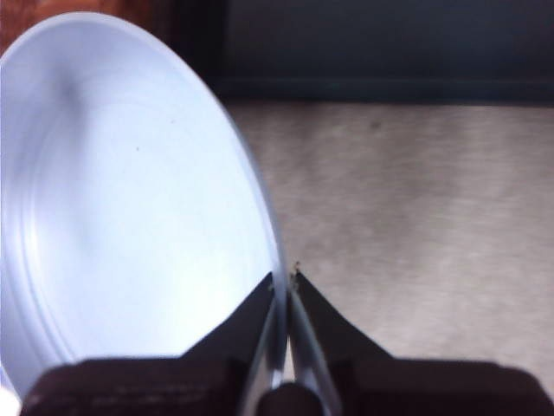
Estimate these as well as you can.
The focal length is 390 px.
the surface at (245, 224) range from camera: 14.1 cm
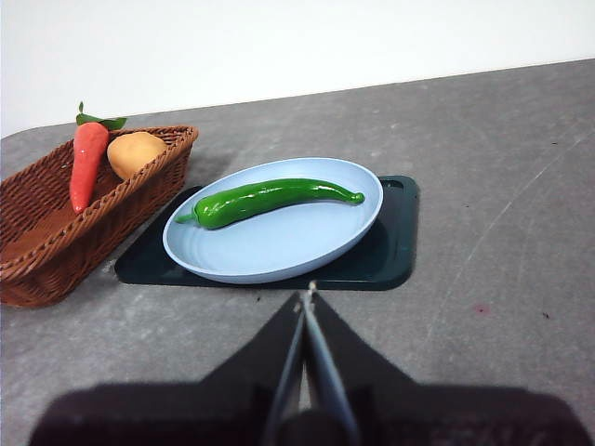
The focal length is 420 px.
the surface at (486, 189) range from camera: 38.3 cm
